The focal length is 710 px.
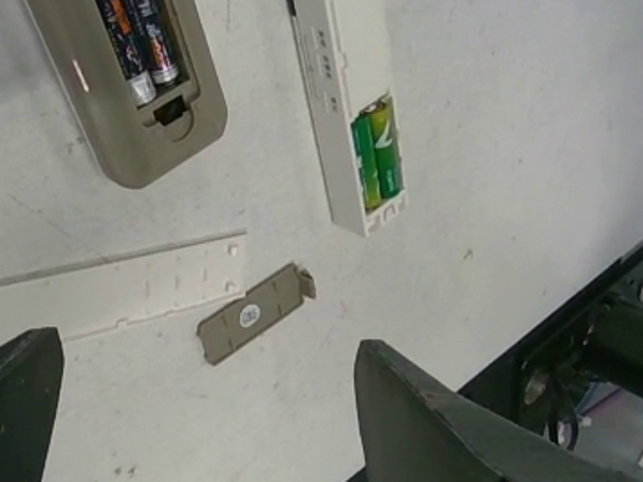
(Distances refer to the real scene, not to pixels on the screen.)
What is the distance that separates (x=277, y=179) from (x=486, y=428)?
0.210m

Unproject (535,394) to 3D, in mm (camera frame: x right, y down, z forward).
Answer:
(158, 115, 550)

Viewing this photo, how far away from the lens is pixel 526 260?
483 mm

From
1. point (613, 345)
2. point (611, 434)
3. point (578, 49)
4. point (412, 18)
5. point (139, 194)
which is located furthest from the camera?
point (611, 434)

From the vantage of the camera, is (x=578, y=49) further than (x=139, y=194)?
Yes

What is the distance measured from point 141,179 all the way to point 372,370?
125 mm

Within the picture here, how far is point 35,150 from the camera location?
0.217 meters

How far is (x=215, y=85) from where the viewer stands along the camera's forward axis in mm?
236

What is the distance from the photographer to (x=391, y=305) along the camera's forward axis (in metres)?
0.390

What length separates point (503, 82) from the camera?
1.281 ft

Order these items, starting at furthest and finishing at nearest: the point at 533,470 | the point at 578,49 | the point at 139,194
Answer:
the point at 578,49 → the point at 139,194 → the point at 533,470

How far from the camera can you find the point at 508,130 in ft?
1.346

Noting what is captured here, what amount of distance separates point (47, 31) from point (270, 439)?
0.765ft

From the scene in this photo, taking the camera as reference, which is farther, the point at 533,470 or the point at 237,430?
the point at 237,430

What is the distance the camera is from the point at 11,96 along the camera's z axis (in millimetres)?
206

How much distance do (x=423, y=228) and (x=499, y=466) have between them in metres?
0.306

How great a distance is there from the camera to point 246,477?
0.354m

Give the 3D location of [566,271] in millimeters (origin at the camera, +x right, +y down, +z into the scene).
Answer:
(173, 23, 532)

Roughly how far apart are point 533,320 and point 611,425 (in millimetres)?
278

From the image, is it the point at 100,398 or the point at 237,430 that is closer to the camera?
the point at 100,398

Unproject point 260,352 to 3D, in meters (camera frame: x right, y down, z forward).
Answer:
(-0.029, 0.052, 0.329)

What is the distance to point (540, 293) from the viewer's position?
1.696 feet

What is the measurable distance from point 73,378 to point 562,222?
0.356 metres
